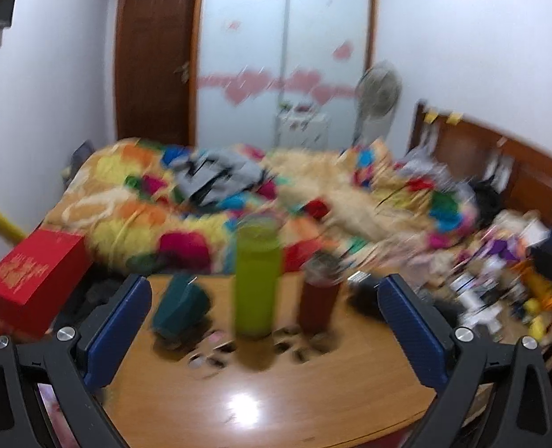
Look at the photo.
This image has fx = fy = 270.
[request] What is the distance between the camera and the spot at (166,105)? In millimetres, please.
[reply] 2403 millimetres from the camera.
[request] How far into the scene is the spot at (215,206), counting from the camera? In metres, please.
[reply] The camera is 0.81 metres from the spot at (215,206).
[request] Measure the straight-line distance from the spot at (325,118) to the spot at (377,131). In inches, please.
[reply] Straight line: 23 inches.
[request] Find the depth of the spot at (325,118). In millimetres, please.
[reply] It's roughly 1845 millimetres from the lens.
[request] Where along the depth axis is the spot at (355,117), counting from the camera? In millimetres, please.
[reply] Approximately 2281 millimetres.
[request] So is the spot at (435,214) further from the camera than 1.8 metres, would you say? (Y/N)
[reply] N
